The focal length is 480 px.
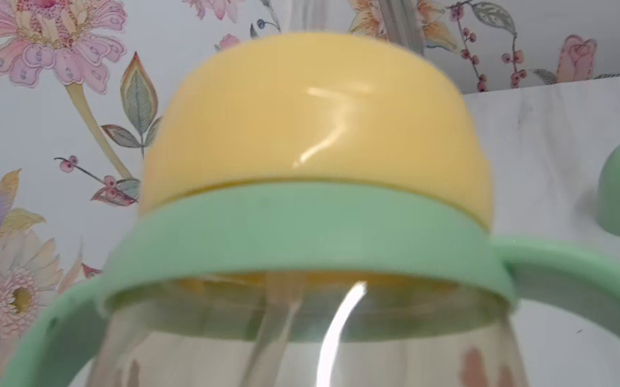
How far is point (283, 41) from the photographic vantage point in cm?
7.2

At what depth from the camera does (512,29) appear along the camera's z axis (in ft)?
2.236

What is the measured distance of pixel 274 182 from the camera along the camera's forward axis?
0.210ft

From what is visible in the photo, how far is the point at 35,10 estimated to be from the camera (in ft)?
1.617

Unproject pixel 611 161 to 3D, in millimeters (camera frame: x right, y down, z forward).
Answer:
(205, -20, 329)

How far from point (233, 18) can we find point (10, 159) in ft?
1.023

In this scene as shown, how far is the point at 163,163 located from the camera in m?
0.074

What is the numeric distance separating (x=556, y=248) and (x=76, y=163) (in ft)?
1.757

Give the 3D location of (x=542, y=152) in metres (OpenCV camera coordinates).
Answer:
(0.227, -0.037, 0.473)

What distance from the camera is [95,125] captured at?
1.748ft

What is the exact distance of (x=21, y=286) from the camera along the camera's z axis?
1.588ft

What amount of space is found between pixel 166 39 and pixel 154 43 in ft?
0.050

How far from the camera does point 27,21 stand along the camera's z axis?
0.488m

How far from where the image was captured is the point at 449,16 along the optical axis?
739 mm

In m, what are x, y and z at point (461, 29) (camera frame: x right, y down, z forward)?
(0.228, -0.230, 0.734)
